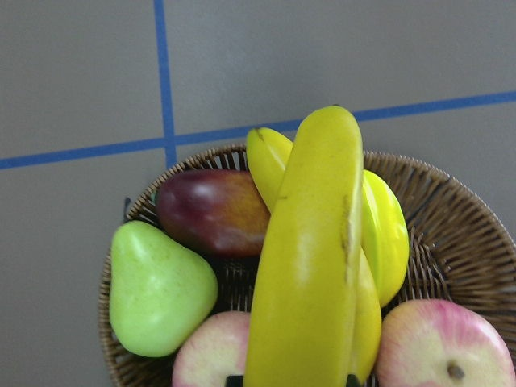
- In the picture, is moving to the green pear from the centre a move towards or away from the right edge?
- Away from
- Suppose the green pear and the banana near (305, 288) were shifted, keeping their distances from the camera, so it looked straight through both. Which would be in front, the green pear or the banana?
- The banana
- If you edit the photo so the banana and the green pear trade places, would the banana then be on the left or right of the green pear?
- Left
